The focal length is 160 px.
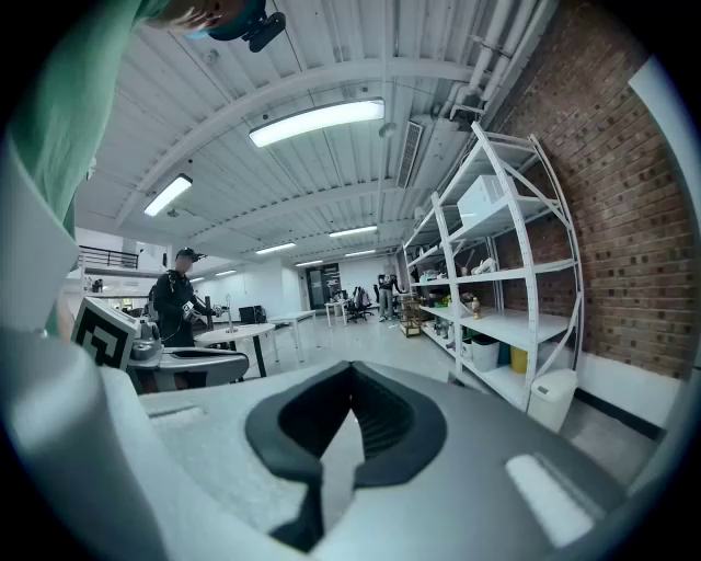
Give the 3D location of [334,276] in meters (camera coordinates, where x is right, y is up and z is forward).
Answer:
(-0.605, 0.159, 5.606)

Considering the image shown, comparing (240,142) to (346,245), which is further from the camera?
(346,245)

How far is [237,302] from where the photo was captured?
17.432 ft

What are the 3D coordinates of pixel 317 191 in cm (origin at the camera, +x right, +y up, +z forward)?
(-63.3, 162.1, 272.5)

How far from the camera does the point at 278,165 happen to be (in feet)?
6.389

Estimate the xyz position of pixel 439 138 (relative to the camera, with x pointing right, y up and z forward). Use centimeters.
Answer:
(97.0, 158.7, 136.9)

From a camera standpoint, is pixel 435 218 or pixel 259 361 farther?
pixel 435 218

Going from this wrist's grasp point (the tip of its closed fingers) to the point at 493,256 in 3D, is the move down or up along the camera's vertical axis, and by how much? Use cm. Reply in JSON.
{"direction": "up", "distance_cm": 32.9}

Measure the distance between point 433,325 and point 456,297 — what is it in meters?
1.305

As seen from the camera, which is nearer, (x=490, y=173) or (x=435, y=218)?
(x=490, y=173)

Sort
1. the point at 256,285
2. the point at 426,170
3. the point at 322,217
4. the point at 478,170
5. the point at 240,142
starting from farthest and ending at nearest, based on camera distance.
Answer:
the point at 256,285 > the point at 322,217 > the point at 426,170 > the point at 240,142 > the point at 478,170

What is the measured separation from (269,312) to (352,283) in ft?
9.953

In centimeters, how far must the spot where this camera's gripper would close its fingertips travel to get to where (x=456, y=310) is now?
180.5

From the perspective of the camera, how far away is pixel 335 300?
536.5 cm

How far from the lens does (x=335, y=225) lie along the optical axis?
432.9cm

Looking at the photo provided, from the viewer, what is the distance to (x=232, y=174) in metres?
1.821

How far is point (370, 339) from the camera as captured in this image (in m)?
3.297

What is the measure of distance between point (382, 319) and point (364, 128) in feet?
15.435

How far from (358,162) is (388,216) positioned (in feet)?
7.361

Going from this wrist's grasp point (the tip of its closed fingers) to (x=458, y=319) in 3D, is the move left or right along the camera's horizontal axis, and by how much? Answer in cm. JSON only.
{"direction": "right", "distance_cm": 109.4}

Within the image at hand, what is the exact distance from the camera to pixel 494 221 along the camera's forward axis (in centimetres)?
100.6

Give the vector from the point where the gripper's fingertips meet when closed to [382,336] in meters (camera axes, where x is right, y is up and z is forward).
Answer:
(0.642, -1.107, 3.214)

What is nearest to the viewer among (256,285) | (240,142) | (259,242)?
(240,142)

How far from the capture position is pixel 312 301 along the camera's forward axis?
18.384 ft

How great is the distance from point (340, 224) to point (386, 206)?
4.287 ft

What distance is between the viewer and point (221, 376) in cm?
14.3

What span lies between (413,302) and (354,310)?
2.559 meters
